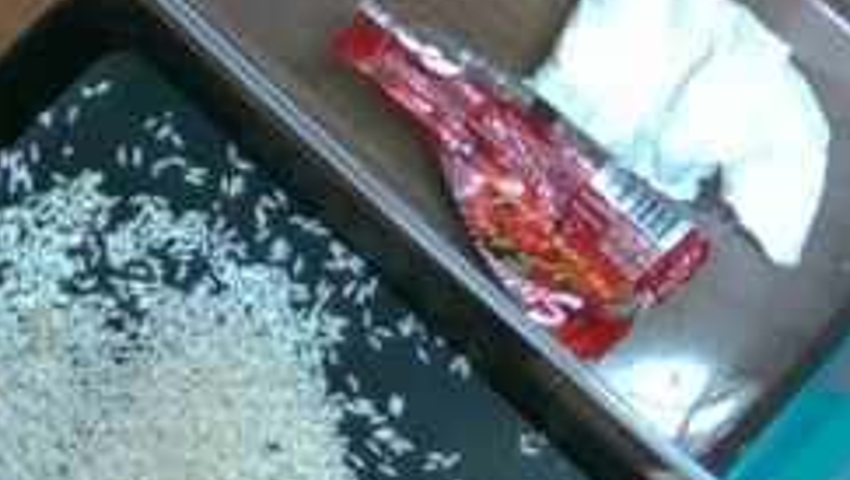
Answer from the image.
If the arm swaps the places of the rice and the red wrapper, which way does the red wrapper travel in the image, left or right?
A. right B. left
B
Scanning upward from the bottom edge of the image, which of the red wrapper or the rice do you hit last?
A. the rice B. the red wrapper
B
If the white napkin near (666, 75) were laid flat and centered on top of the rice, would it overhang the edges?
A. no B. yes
A
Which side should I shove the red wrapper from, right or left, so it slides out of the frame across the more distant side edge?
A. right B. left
A
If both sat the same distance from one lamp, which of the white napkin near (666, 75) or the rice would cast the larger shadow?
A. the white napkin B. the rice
B
